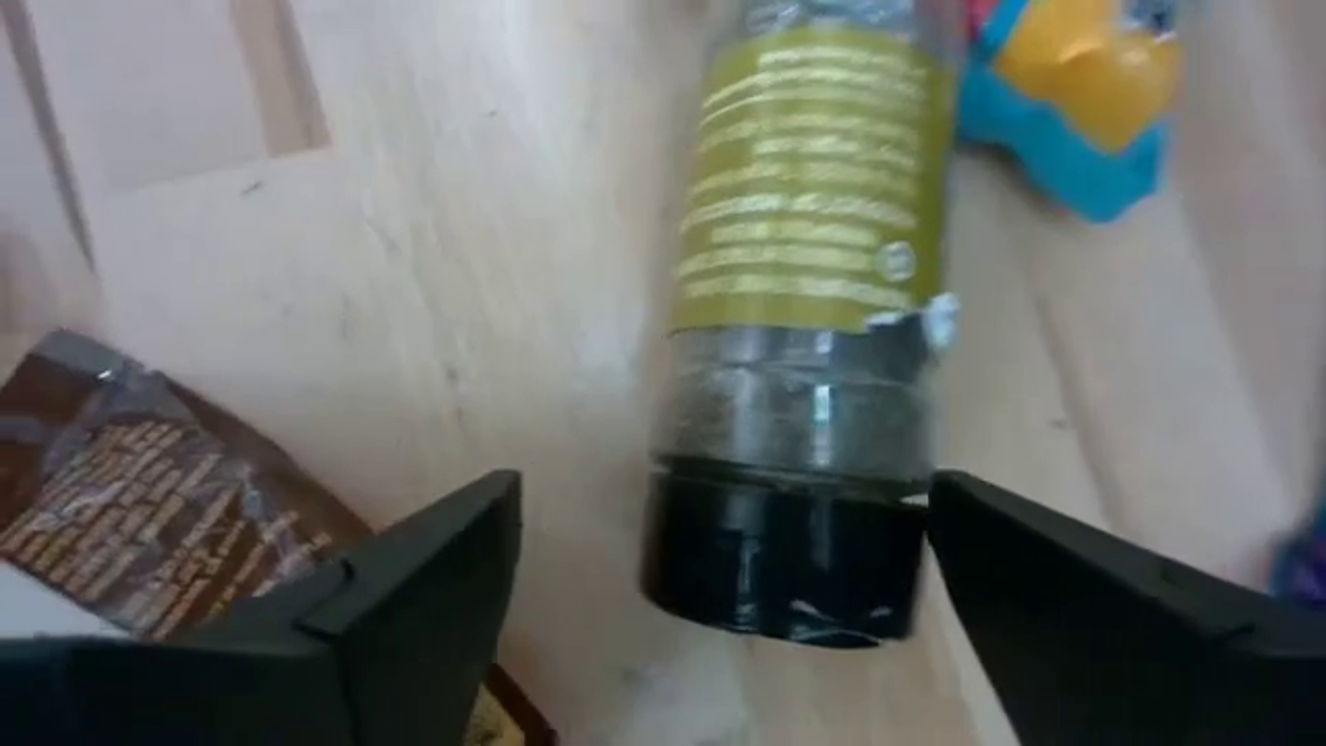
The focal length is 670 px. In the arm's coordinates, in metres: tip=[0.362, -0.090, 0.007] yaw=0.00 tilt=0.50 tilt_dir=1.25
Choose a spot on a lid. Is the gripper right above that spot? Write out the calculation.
Lid: pixel (784, 562)
Going straight down, the gripper lands at: (731, 496)
Gap right in the picture ≈ 0.003 m
Gap up in the picture ≈ -0.008 m
Picture right, in the arm's axes = (cos(yaw), sin(yaw)) = (cos(0.00), sin(0.00)) = (1.000, 0.000)
Picture up, in the arm's axes = (-sin(yaw), cos(yaw)) = (0.000, 1.000)
Move = gap right × picture right + gap up × picture up = 0.003 × (1.000, 0.000) + (-0.008) × (0.000, 1.000) = (0.003, -0.008) m
New position = tip + move = (0.362, -0.090) + (0.003, -0.008) = (0.365, -0.098) m
Length of the move = √(0.003² + (-0.008)²) = 0.009 m
Lined up (within 0.02 m)? 0.009 < 0.02, so yes
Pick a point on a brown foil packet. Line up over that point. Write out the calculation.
Brown foil packet: pixel (168, 517)
Going straight down, the gripper lands at: (731, 496)
Gap right in the picture ≈ -0.087 m
Gap up in the picture ≈ -0.003 m
Picture right, in the arm's axes = (cos(yaw), sin(yaw)) = (cos(0.00), sin(0.00)) = (1.000, 0.000)
Picture up, in the arm's axes = (-sin(yaw), cos(yaw)) = (0.000, 1.000)
Move = gap right × picture right + gap up × picture up = -0.087 × (1.000, 0.000) + (-0.003) × (0.000, 1.000) = (-0.087, -0.003) m
New position = tip + move = (0.362, -0.090) + (-0.087, -0.003) = (0.275, -0.093) m
Length of the move = √((-0.087)² + (-0.003)²) = 0.087 m
Lined up before moving (within 0.02 m)? 0.087 ≥ 0.02, so no
